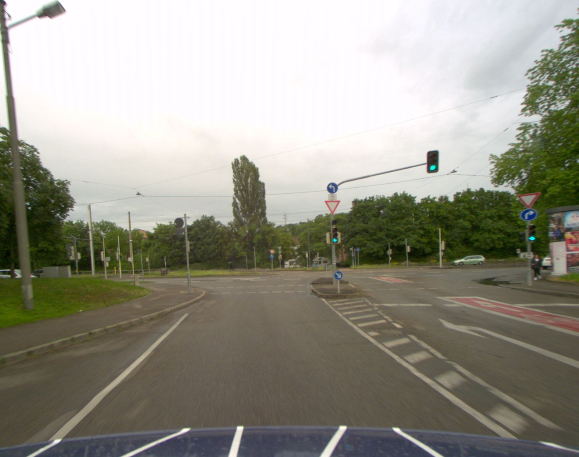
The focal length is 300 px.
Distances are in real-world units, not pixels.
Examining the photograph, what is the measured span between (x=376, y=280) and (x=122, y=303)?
1811cm

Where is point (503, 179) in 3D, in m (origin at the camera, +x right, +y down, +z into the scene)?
(17.32, -3.68, 29.59)

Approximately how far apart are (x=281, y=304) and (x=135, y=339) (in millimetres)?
6682

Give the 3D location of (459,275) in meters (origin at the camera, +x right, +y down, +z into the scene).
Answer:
(13.58, 4.09, 27.39)

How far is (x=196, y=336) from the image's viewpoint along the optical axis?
6.92 meters

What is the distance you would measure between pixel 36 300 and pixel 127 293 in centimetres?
510

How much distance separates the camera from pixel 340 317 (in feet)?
31.5

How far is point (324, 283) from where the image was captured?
2122 centimetres

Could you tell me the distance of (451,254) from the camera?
59840mm

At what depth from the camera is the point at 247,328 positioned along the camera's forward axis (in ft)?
25.9

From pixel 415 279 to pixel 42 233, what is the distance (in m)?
26.2

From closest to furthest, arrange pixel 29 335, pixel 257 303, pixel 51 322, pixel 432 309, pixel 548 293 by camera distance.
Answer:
1. pixel 29 335
2. pixel 51 322
3. pixel 432 309
4. pixel 257 303
5. pixel 548 293

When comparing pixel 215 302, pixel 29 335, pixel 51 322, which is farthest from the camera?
pixel 215 302

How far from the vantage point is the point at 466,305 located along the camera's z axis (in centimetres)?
1204

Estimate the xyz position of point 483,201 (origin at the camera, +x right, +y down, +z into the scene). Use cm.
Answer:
(3400, -410, 6295)

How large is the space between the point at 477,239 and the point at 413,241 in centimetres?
1435

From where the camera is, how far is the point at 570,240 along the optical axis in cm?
1976

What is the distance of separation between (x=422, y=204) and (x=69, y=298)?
6058 centimetres

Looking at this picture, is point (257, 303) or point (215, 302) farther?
point (215, 302)

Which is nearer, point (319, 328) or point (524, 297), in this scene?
point (319, 328)

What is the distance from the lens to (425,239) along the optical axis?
5796cm

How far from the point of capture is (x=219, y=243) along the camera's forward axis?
2260 inches

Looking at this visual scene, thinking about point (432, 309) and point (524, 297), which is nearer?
point (432, 309)
